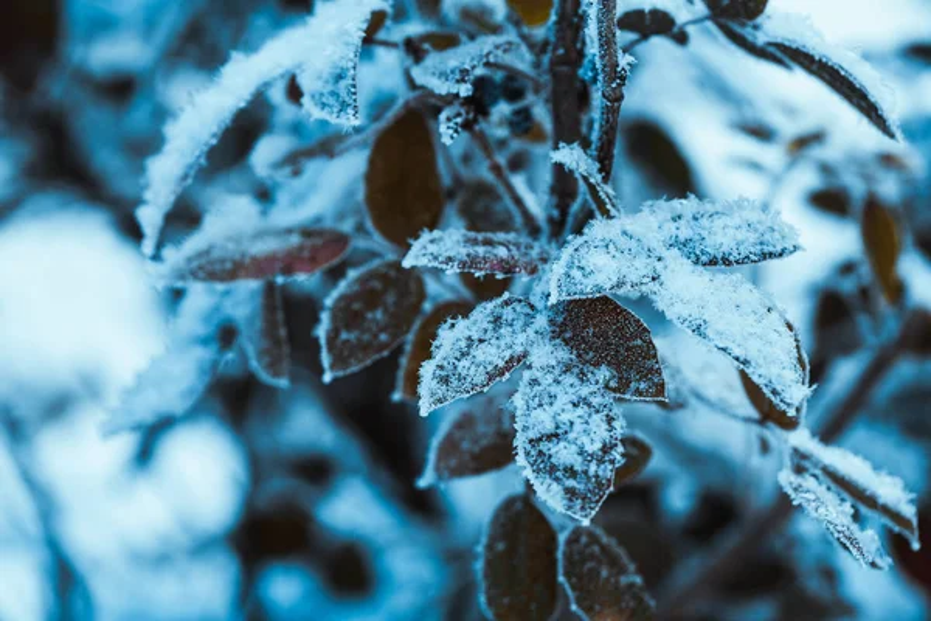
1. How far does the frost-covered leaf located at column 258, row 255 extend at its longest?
I'd say 3.3cm.
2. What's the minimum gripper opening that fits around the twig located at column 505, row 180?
About 0.2cm, judging by the image.
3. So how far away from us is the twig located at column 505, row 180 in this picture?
I'd say 22.3cm.
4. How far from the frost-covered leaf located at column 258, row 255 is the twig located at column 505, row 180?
I get 4.6cm.
